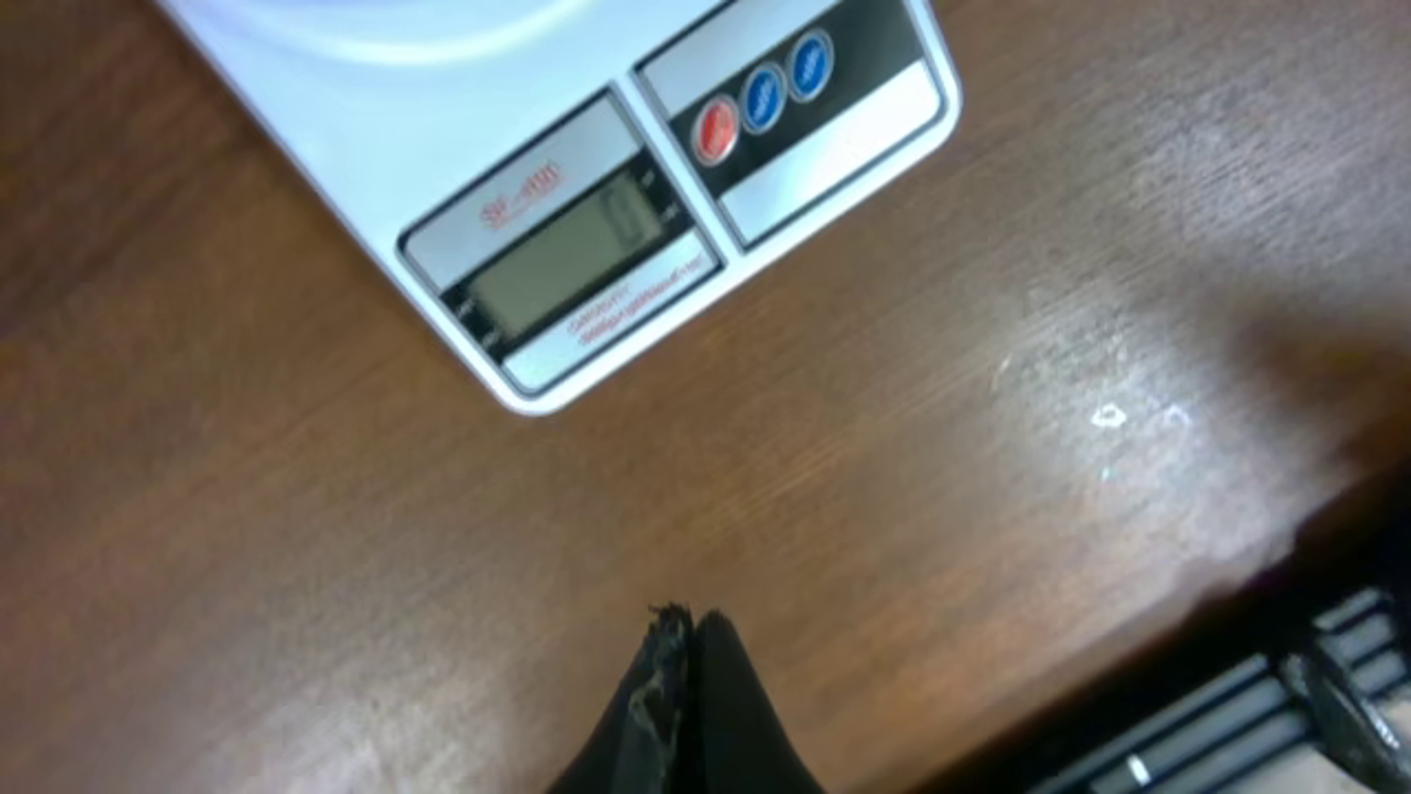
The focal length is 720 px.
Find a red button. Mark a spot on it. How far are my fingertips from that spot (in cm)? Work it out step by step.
Where the fingertips would meet: at (698, 651), depth ≈ 9.5 cm
Red button: at (717, 122), depth ≈ 18.4 cm
Ahead = object depth − fingertip depth = 18.4 − 9.5 = 8.9 cm
Right of the fingertips ≈ 0.4 cm
Down from the fingertips ≈ -10.5 cm
Distance = √(ahead² + right² + down²) = √(8.9² + 0.4² + (-10.5)²) = 13.8 cm
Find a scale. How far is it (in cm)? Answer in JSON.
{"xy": [576, 155], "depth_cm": 18.0}
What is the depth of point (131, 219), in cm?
18.9
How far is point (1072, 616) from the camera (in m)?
0.27
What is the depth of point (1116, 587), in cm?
27.0
